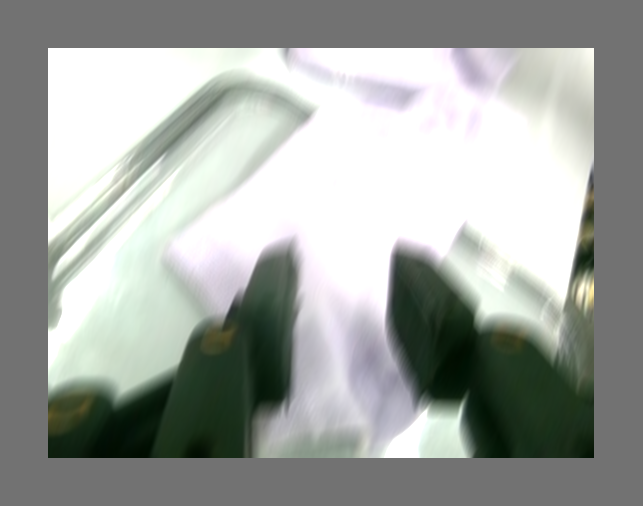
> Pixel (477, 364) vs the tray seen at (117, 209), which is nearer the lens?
pixel (477, 364)
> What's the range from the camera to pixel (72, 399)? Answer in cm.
5.5 cm
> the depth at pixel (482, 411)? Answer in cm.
6.8 cm
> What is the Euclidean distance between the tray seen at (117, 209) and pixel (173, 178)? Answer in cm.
2.2 cm
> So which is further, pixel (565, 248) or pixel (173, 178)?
pixel (565, 248)
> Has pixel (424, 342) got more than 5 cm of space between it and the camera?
yes
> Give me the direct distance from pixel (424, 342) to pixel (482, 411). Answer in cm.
1.6 cm
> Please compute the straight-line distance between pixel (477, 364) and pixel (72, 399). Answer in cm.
6.7 cm
